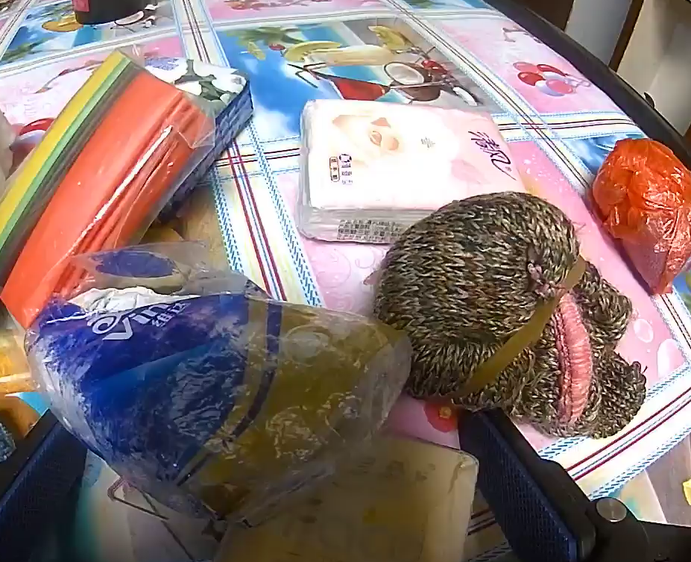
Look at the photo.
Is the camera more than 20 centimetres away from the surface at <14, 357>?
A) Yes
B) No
B
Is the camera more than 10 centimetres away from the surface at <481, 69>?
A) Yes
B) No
A
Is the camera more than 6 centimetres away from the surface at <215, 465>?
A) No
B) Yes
B
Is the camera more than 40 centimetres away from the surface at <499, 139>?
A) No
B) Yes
A
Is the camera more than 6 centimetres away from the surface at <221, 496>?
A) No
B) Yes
B
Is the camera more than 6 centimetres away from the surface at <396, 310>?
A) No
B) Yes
B
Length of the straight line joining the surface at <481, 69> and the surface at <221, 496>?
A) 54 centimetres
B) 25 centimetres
B
